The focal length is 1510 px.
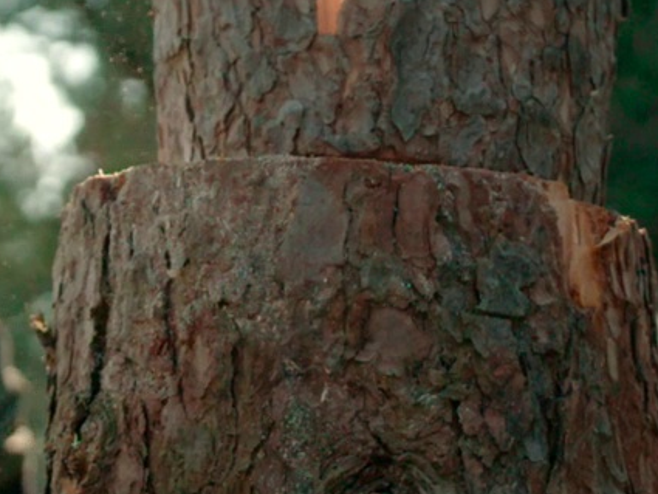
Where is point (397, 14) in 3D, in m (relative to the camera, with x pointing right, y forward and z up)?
(0.08, 1.79, 0.28)

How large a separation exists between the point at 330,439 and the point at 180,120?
566 mm

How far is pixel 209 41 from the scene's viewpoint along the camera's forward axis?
188 centimetres

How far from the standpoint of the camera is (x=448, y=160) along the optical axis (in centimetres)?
177

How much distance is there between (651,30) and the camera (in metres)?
9.96

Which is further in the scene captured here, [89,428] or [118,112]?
[118,112]

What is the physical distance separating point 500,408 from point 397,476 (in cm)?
13

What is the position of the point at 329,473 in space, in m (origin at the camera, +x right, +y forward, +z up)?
(0.00, 1.54, -0.23)

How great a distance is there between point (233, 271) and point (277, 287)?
0.17ft

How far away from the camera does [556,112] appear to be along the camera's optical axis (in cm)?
184

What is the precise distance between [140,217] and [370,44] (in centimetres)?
35

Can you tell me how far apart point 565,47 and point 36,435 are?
6.32 ft

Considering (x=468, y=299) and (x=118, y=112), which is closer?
(x=468, y=299)

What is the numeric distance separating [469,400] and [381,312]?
0.13 meters

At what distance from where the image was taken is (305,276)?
1.57 m

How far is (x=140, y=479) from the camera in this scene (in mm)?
1598

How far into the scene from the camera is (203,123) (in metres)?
1.88

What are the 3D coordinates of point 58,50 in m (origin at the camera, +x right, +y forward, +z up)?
(-0.64, 3.58, 0.47)

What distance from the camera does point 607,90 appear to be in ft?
6.43

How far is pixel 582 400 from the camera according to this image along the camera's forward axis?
161 cm

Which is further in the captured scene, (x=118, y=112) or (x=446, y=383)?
(x=118, y=112)
